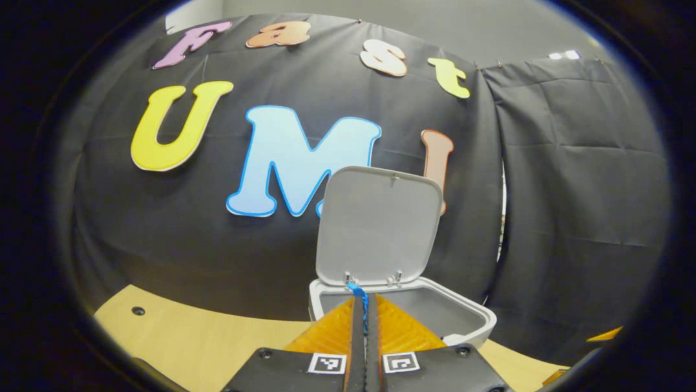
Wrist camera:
Prompt: which is deeper the surface at (351, 67) or the surface at (241, 156)
Response: The surface at (351, 67).

Prompt: farther from camera: the surface at (405, 235) or the surface at (530, 247)?
Response: The surface at (530, 247).

Prompt: Depth-wise, the surface at (512, 255) or the surface at (494, 141): which comes first?
Response: The surface at (512, 255).

